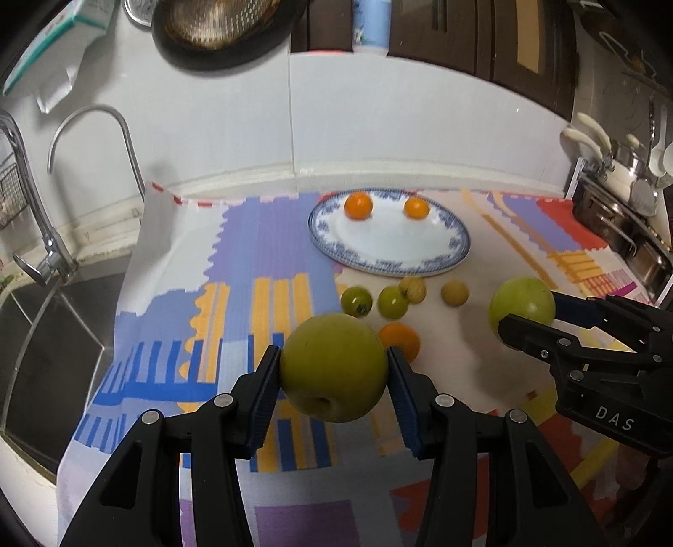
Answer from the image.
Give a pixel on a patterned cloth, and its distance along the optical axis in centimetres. 168,319, 22.7 cm
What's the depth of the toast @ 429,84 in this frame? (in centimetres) no toast visible
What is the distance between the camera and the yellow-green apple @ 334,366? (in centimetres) 9.1 cm
